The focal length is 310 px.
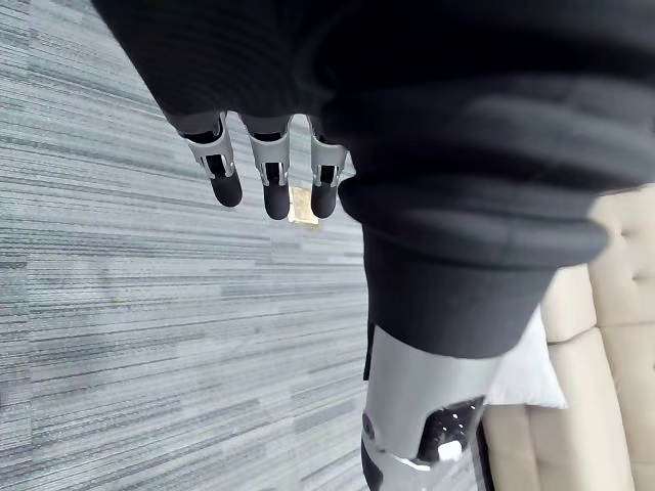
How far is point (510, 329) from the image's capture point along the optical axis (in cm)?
7.0

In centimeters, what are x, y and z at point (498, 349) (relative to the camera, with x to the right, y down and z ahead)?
(3.8, 2.2, 7.2)

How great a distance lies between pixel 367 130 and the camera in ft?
0.20

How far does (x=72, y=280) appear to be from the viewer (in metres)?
0.48

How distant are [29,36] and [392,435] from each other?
75.4 centimetres

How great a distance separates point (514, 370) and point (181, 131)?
1.26m

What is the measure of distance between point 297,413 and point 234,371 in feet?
0.63

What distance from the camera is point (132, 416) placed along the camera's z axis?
506mm

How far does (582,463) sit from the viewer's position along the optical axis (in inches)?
41.52

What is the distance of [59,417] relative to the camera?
0.44m

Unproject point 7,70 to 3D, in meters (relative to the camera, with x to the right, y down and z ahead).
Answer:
(-0.501, -0.281, 0.458)

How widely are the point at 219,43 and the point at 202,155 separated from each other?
0.08 meters

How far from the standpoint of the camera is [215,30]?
6.6 centimetres

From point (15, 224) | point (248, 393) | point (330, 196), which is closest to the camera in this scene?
point (330, 196)

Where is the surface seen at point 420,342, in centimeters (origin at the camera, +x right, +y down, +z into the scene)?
(1.9, 2.0, 7.0)

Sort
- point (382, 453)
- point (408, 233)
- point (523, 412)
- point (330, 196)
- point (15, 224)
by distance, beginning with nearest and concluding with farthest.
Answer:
1. point (408, 233)
2. point (382, 453)
3. point (330, 196)
4. point (15, 224)
5. point (523, 412)

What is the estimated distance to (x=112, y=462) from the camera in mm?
477

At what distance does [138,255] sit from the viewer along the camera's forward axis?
54.2 cm

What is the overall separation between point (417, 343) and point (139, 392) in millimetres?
603

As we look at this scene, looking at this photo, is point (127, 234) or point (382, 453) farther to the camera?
point (127, 234)

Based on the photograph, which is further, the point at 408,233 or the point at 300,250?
the point at 300,250

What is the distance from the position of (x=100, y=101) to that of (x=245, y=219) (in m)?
0.32
